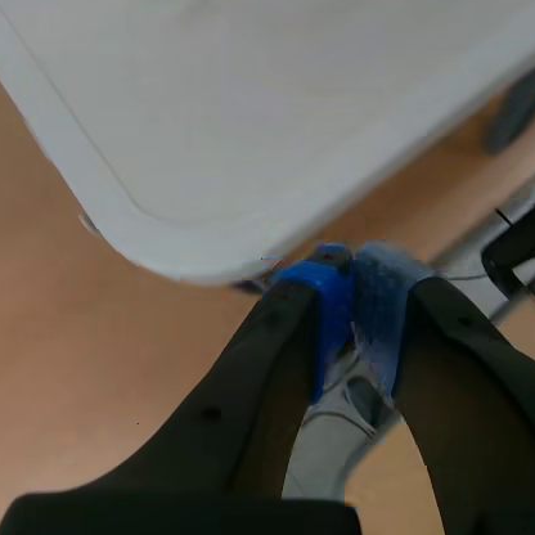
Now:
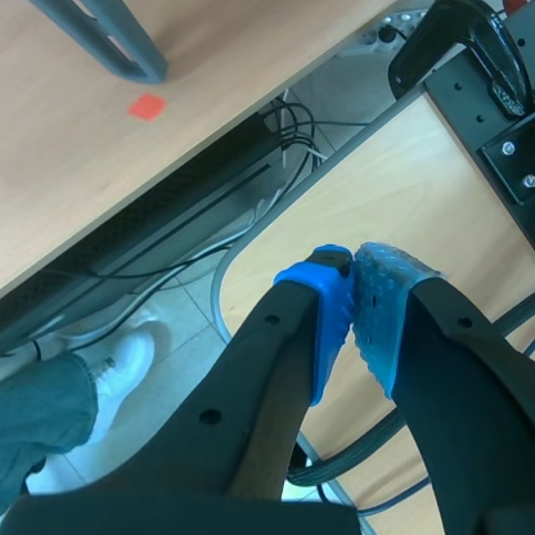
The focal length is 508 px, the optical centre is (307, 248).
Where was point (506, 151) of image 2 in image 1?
out of view
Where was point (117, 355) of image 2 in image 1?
hidden
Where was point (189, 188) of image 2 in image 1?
hidden
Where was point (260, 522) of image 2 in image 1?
on the gripper
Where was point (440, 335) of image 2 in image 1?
on the gripper
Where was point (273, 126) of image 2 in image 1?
hidden
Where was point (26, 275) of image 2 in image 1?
hidden
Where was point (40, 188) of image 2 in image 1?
[171, 397]
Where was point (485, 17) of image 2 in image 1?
out of view
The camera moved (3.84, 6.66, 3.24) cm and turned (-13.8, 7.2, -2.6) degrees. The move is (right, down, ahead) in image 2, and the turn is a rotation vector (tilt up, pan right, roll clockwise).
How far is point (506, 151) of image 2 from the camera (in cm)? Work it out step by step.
Match in image 1: out of view, so can't triangulate
Depth ≈ 38.0 cm
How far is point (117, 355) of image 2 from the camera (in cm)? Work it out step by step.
Match in image 1: hidden, so can't triangulate
Depth ≈ 106.1 cm
